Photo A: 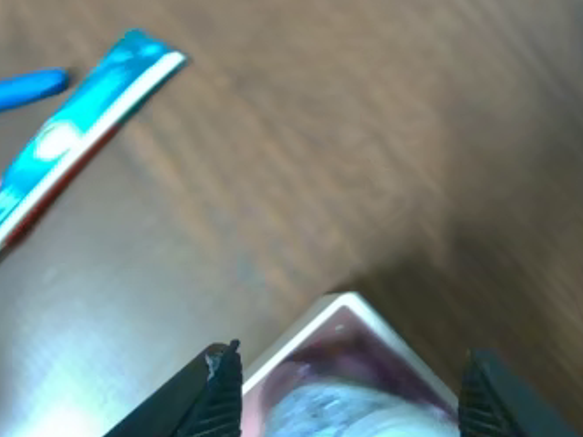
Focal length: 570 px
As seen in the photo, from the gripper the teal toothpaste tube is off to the left.
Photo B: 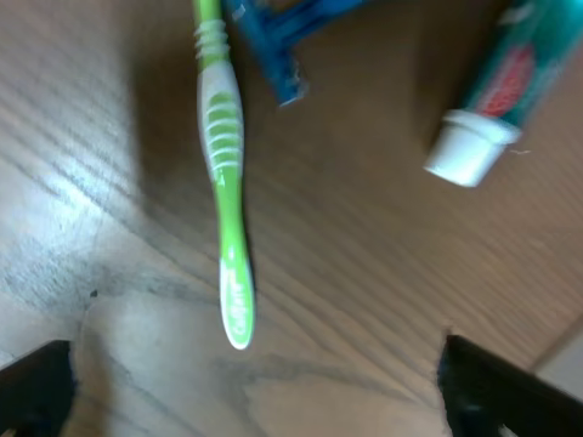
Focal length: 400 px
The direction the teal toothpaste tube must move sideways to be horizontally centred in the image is left.
